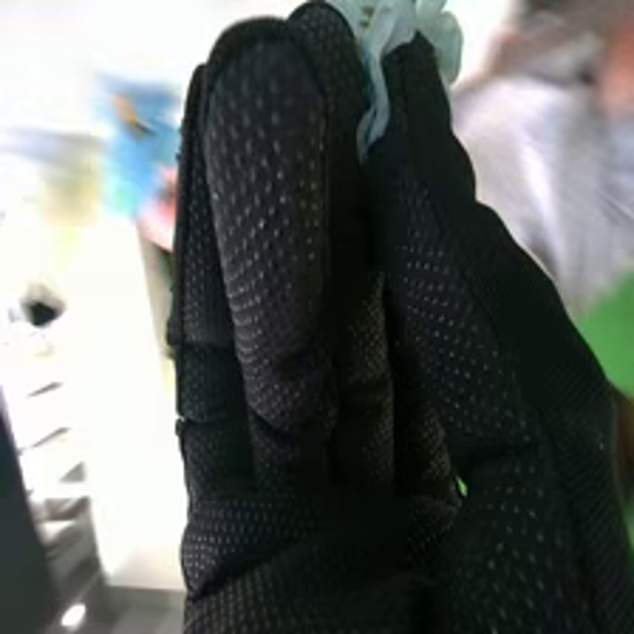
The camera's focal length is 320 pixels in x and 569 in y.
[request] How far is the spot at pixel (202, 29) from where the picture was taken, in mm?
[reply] About 124 millimetres
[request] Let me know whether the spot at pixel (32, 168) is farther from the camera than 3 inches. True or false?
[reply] True
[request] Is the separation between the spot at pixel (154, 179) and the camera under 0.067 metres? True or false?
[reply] False
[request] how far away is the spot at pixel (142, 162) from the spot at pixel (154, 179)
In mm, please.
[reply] About 7 millimetres
